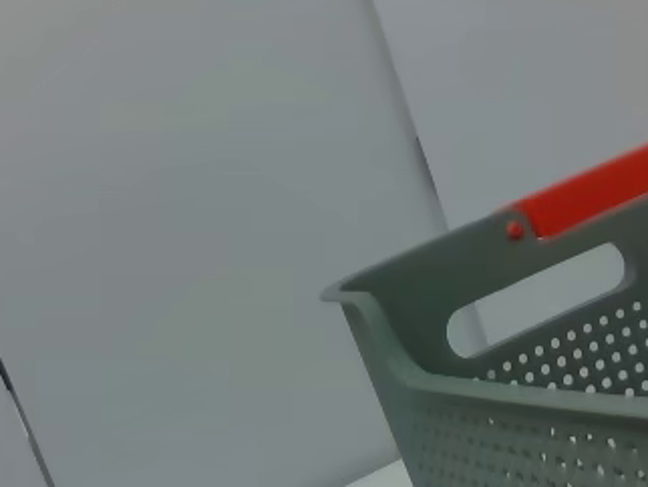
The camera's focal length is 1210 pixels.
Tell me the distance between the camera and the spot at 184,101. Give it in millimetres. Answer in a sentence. The camera sees the spot at 184,101 at a depth of 903 mm.
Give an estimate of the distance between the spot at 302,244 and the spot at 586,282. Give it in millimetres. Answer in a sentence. From the spot at 302,244 to the spot at 586,282 it is 211 mm.
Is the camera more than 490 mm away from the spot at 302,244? yes
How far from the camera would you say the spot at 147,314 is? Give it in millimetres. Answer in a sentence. Relative to the camera, the spot at 147,314 sits at a depth of 894 mm.
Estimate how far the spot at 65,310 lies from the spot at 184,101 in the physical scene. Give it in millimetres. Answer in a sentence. The distance from the spot at 184,101 to the spot at 65,310 is 177 mm.
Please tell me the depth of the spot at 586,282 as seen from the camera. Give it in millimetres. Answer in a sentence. Along the camera's viewing axis, the spot at 586,282 is 883 mm out.
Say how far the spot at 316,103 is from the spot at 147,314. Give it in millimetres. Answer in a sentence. The distance separating the spot at 316,103 and the spot at 147,314 is roughly 207 mm.
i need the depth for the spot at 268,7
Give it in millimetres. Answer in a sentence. Along the camera's viewing axis, the spot at 268,7 is 925 mm out.
